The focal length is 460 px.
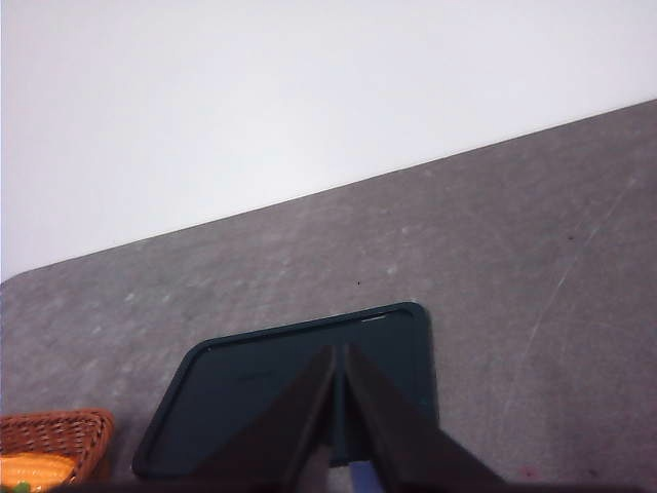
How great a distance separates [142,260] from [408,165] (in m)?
0.482

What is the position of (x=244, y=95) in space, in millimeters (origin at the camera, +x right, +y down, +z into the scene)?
(-145, -236, 731)

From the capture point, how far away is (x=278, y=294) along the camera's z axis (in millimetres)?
571

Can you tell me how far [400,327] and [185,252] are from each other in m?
0.462

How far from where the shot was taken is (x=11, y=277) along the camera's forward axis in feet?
3.156

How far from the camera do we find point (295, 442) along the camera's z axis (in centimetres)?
7.5

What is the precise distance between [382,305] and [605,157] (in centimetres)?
35.4

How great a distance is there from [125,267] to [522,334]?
2.169ft

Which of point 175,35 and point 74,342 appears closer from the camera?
point 74,342

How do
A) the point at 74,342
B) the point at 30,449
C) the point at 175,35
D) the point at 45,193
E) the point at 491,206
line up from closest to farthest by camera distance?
the point at 30,449, the point at 491,206, the point at 74,342, the point at 175,35, the point at 45,193

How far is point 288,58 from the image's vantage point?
697mm

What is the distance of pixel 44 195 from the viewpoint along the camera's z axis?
2.828 feet

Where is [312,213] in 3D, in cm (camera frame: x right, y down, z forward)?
(-4.0, -5.1, 73.7)

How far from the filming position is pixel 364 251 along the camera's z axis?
1.938 feet

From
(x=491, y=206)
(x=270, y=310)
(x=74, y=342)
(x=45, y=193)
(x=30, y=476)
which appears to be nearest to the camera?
(x=30, y=476)

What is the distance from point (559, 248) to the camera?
47.1cm

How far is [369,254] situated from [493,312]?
0.192 metres

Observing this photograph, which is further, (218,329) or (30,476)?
(218,329)

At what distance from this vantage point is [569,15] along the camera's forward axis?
633 mm

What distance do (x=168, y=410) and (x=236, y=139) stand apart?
464mm

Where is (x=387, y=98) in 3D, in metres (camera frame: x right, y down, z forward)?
(0.077, -0.226, 0.713)

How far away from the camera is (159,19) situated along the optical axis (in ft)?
2.253
